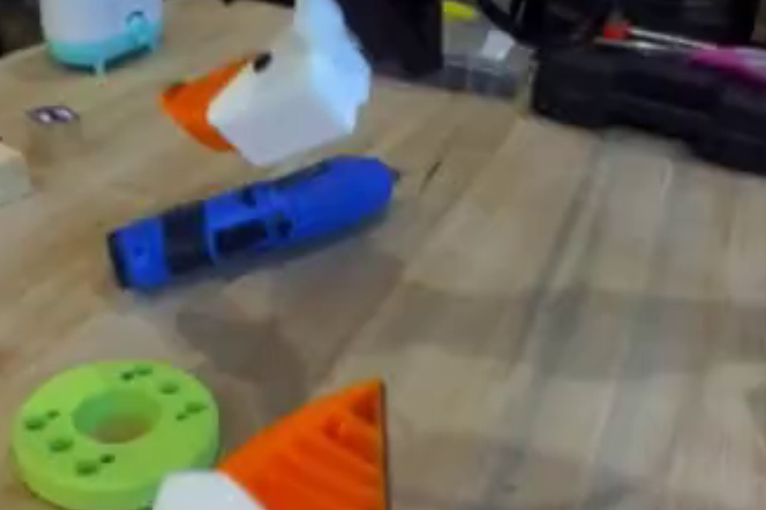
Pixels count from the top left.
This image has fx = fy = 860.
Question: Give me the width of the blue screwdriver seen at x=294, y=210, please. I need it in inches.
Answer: 1.6

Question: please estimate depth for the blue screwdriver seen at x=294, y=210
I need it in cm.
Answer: 52.9

